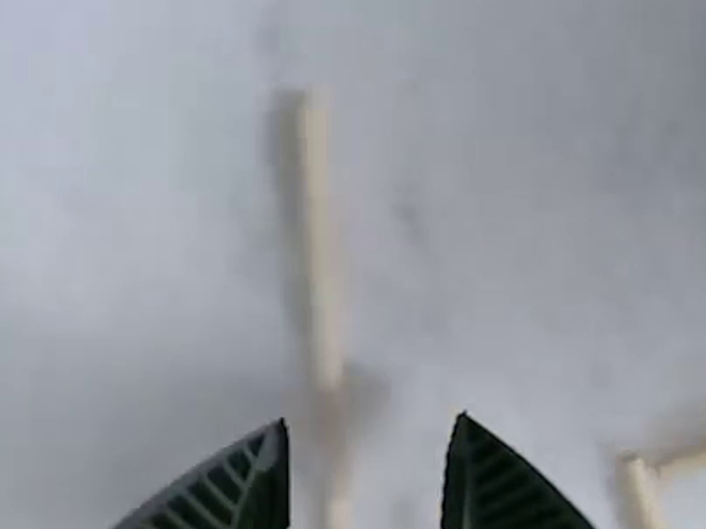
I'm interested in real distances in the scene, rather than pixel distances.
The point at (345, 505) is how far from the point at (362, 89)? 7.7 cm
How far does the point at (556, 25) lie from the point of view of this shot? 12.3 cm
Which of the two, the point at (657, 131) or the point at (345, 505), is further from the camera? the point at (345, 505)
From this vantage point, how far off is the point at (661, 229)? 13.1 cm
What's the range from the camera to the point at (565, 14)? 12.3 cm
Compute the norm of the vector from the point at (556, 25) to the point at (657, 131). 2.3 cm
If I'm looking through this camera, how far away is the point at (362, 89)? 12.7 cm
